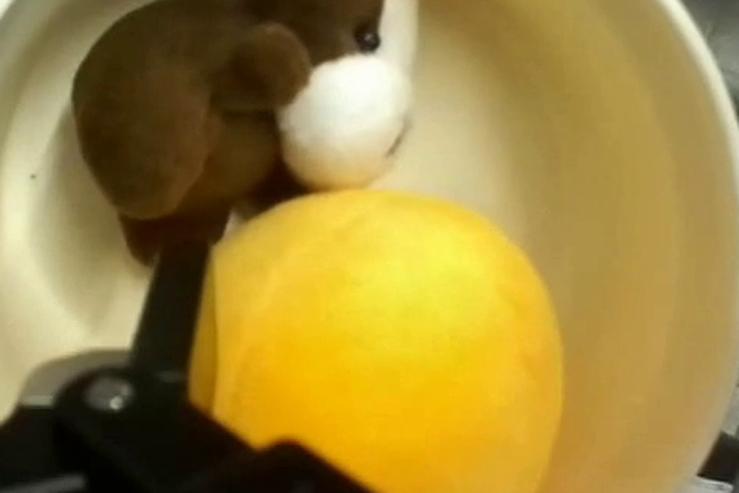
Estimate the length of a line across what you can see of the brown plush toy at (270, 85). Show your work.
True size ≈ 6.1 cm
Edge pixels: (98, 183), (416, 3)
Size in pixels = √((416 - 98)² + (183 - 3)²) = 365 px
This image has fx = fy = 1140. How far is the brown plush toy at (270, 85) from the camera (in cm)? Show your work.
Depth = focal length × true size / size in pixels = 1140 × 6.1 / 365 = 19.1 cm
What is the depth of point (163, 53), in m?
0.178
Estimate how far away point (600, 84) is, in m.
0.185
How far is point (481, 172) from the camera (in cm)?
20.1
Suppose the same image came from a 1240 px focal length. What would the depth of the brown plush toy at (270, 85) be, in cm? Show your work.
Depth = focal length × true size / size in pixels = 1240 × 6.1 / 365 = 20.7 cm
